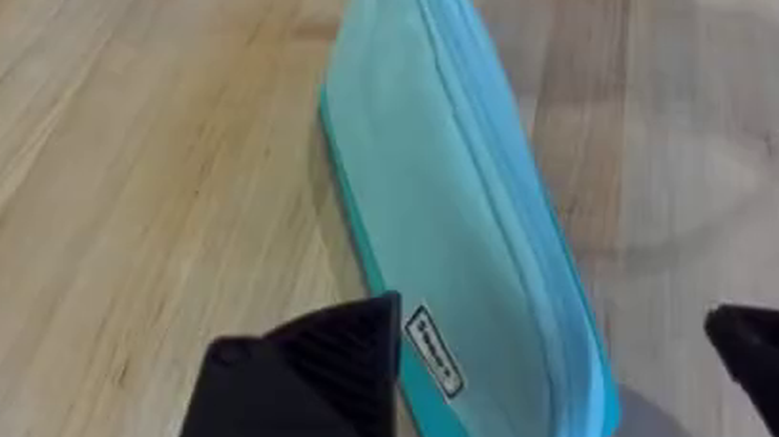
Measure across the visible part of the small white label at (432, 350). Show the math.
True size ≈ 3.4 cm
Edges: (412, 314), (456, 394)
Apparent size = √((456 − 412)² + (394 − 314)²) = 91 px
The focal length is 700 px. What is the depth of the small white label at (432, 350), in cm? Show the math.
Distance = focal length × true size ÷ apparent size = 700 × 3.4 ÷ 91 = 26.2 cm
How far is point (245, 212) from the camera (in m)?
0.32
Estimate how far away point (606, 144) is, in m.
0.35
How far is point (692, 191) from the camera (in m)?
0.34
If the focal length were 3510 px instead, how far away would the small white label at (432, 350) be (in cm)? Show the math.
Distance = focal length × true size ÷ apparent size = 3510 × 3.4 ÷ 91 = 131.1 cm
